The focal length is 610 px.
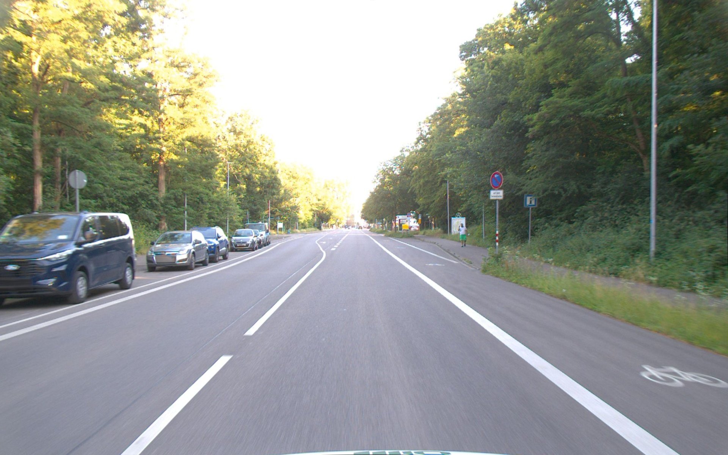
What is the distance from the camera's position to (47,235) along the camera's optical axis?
47.4ft

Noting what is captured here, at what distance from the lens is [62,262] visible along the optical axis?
12.8 metres

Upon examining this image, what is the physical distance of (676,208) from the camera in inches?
924

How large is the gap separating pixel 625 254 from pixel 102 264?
52.3 ft

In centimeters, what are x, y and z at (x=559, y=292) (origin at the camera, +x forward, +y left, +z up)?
(1442, -445, -155)

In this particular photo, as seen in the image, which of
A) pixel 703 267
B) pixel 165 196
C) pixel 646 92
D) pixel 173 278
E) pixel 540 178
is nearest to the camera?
pixel 703 267

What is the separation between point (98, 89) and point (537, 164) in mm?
22531

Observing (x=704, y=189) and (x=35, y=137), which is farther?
(x=35, y=137)

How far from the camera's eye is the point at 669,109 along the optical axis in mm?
22593

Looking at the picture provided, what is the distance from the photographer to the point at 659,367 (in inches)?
282

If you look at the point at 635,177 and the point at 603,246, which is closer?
the point at 603,246

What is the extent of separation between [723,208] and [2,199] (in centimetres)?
2441

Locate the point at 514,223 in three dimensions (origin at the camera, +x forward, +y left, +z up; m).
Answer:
(37.30, -8.80, 0.00)

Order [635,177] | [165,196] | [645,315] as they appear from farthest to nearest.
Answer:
[165,196] > [635,177] > [645,315]

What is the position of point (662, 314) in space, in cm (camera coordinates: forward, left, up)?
(971, -464, -137)

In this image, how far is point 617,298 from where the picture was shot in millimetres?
11407

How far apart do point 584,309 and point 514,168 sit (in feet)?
77.8

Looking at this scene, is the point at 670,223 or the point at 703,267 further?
the point at 670,223

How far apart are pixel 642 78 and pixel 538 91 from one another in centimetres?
1102

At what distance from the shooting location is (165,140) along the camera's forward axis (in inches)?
1776

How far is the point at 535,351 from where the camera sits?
26.0ft

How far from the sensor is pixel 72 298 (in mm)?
12918

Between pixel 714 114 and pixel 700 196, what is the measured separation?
545 centimetres
